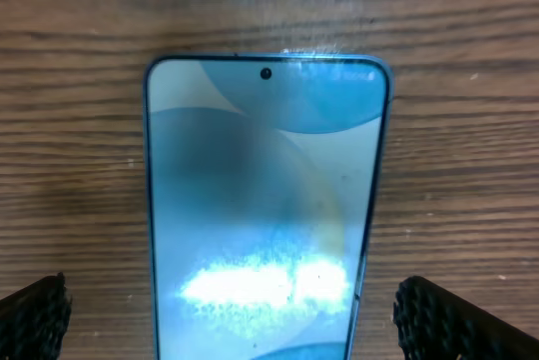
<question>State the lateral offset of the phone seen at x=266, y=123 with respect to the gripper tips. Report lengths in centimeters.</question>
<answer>right by 1.5</answer>
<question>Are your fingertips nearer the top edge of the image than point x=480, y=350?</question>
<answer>yes</answer>
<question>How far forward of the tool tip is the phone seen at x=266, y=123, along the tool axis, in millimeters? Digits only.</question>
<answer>32</answer>
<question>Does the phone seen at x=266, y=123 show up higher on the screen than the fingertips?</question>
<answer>yes</answer>
